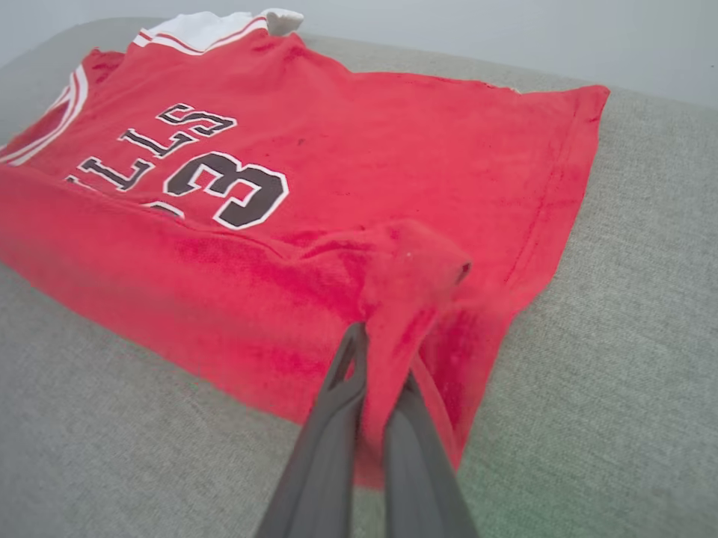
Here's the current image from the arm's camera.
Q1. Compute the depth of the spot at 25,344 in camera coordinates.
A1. 7.8 inches

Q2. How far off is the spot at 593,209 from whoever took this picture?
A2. 7.1 inches

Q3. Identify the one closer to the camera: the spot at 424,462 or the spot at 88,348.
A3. the spot at 424,462

